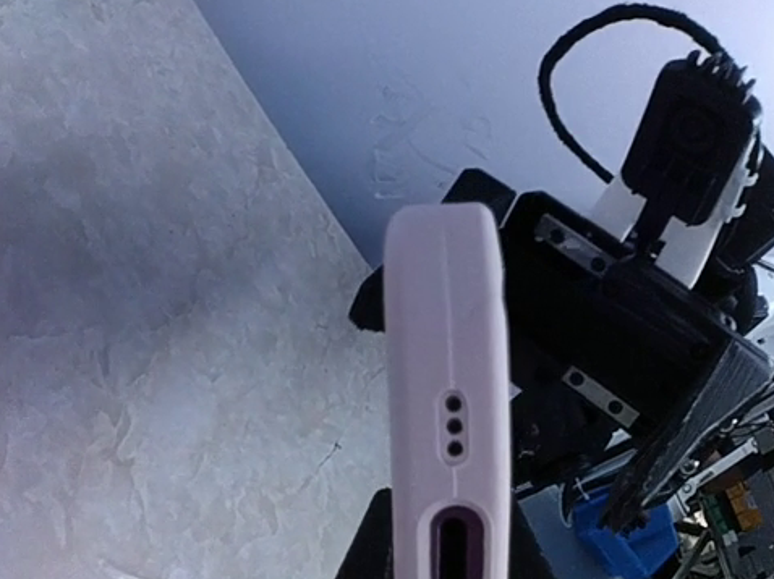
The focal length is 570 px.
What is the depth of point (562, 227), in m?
0.218
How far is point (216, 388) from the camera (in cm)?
30.8
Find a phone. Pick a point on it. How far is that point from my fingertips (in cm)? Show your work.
Where the fingertips would meet: at (439, 508), depth ≈ 9.4 cm
Phone: at (442, 261), depth ≈ 6.3 cm
Forward = object depth - fingertip depth = 6.3 - 9.4 = -3.1 cm
Right of the fingertips ≈ 0.0 cm
Down from the fingertips ≈ -4.7 cm
Straight-line distance = √(forward² + right² + down²) = √((-3.1)² + 0.0² + (-4.7)²) = 5.6 cm
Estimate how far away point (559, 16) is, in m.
0.578
